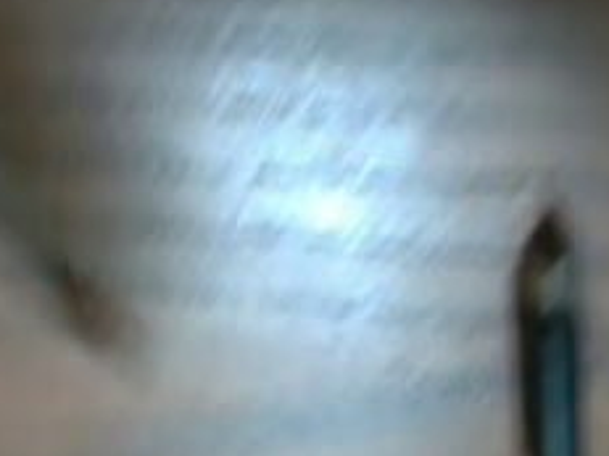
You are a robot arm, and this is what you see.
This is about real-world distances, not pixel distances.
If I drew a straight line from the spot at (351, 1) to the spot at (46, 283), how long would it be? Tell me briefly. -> Looks like 5.4 centimeters.
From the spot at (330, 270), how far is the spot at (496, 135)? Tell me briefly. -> Straight line: 2.7 centimeters.
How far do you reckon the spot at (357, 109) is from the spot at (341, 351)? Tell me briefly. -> approx 3.7 centimeters
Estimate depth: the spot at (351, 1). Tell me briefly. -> Estimated at 8.8 centimeters.
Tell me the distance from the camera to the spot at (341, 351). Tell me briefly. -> 11.6 centimeters from the camera.
